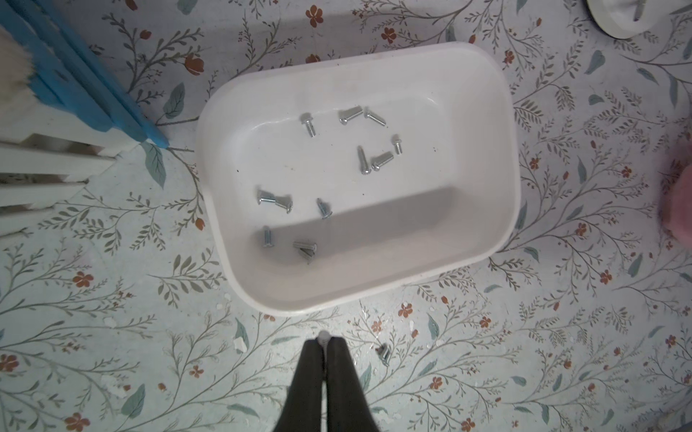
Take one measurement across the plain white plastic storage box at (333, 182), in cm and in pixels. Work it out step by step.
Actual span ≈ 25.0 cm
Endpoints: (206, 205), (517, 151)
Span in the image = √((517 - 206)² + (205 - 151)²) = 316 px
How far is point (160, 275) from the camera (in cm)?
22.1
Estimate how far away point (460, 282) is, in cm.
27.0
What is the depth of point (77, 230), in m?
0.206
